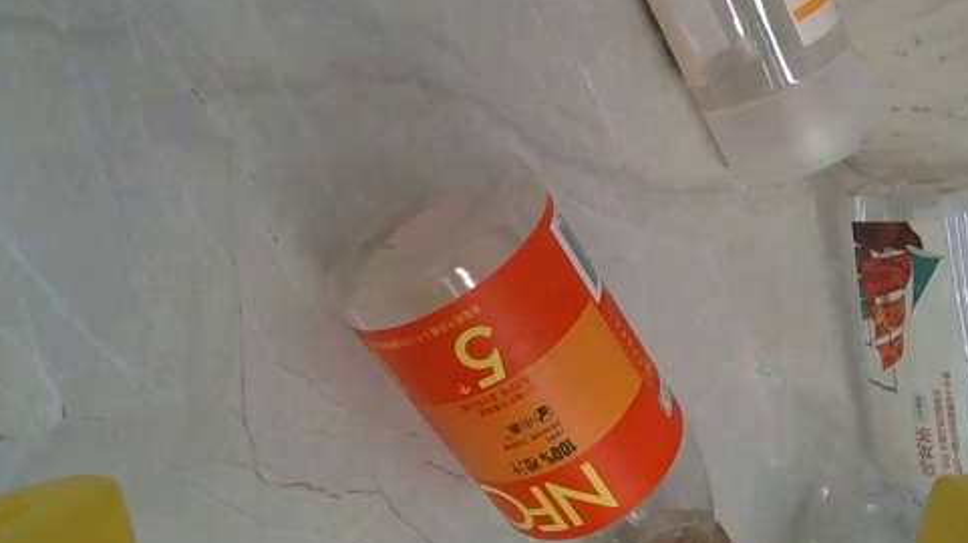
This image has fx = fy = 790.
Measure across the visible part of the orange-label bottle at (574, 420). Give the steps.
True size ≈ 5.4 cm
Opposite edges: (480, 486), (655, 364)
Size in pixels = √((655 − 480)² + (486 − 364)²) = 213 px
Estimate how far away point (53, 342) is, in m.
0.172
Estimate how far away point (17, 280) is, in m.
0.169
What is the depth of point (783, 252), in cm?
33.6
